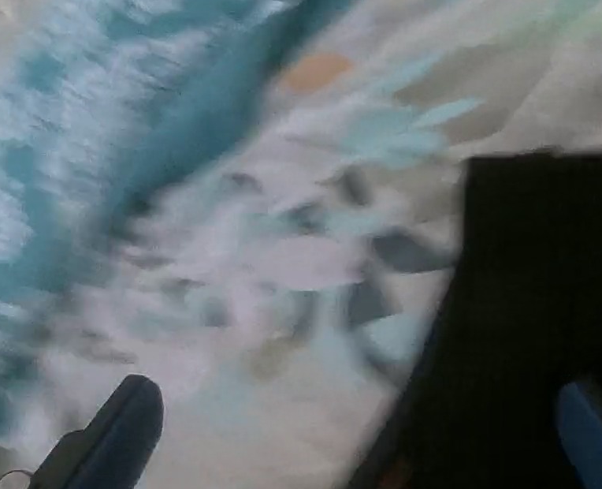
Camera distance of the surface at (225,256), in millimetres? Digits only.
178
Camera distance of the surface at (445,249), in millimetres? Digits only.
116
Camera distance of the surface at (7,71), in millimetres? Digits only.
304
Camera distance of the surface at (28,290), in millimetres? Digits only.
287
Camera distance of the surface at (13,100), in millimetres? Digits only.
293
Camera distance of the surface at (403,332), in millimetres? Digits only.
114
